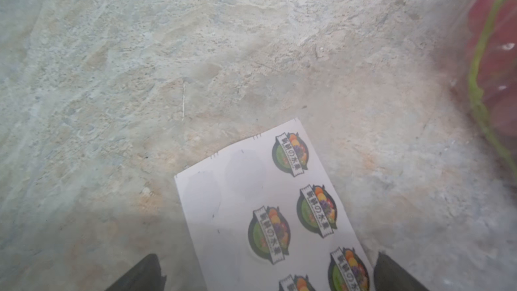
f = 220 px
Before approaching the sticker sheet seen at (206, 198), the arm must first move 31 millimetres left and 10 millimetres up.
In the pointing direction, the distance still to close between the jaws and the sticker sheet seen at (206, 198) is 25 millimetres.
